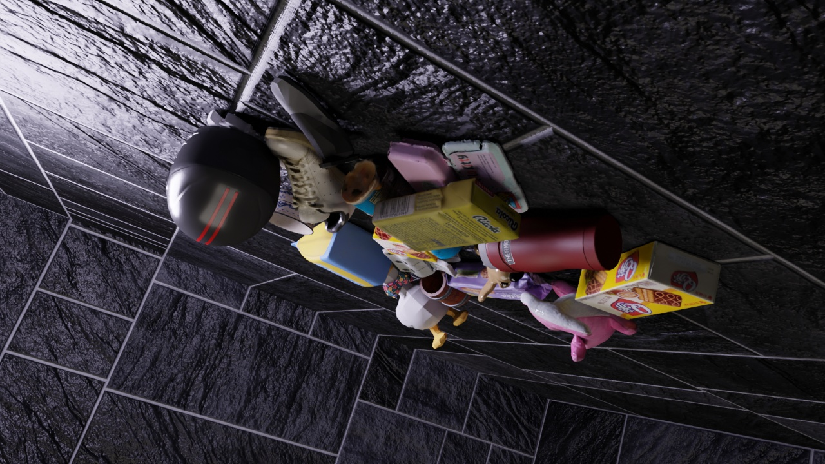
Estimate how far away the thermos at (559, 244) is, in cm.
87.6
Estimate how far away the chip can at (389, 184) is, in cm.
93.3
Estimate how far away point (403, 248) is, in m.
1.058
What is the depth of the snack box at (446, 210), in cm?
82.4
